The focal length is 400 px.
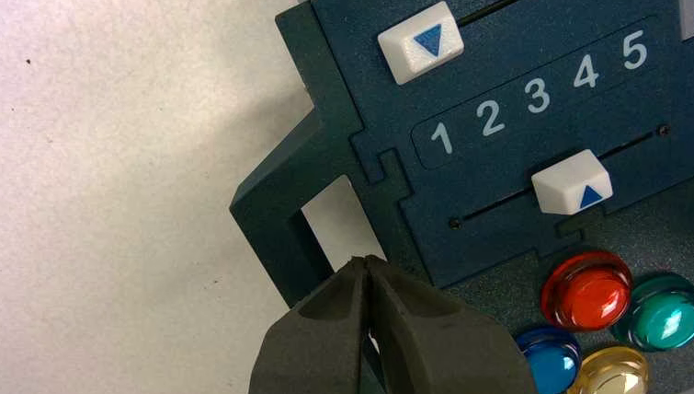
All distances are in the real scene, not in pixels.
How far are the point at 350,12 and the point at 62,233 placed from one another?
19.2 cm

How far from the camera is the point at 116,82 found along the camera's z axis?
0.603 ft

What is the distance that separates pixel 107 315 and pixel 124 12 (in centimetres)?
16.2

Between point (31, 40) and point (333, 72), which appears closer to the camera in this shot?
point (333, 72)

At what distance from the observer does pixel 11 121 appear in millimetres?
183

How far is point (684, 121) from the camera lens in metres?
0.13

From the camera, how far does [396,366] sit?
104mm

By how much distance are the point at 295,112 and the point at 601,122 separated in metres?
0.13

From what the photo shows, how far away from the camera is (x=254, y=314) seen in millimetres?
235

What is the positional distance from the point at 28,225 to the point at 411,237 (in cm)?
19.8

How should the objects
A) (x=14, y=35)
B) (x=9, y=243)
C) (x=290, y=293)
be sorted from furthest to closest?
(x=9, y=243), (x=14, y=35), (x=290, y=293)

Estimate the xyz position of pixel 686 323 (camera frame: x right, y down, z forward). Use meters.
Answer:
(0.123, 0.046, 0.145)

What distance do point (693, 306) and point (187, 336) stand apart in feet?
0.80

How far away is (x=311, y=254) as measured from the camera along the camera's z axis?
13.8cm

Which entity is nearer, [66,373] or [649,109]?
[649,109]

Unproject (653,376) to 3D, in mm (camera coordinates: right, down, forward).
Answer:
(133, 79, 174)

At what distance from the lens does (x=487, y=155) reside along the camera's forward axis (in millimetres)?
124

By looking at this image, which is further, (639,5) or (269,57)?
(269,57)

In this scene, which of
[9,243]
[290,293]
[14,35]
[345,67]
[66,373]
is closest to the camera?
[345,67]

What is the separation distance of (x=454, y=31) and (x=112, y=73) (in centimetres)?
15.9

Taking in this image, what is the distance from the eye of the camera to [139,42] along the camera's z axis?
0.590 ft

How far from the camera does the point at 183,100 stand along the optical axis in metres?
0.19

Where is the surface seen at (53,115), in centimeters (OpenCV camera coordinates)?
(-13.9, -3.9, 18.5)
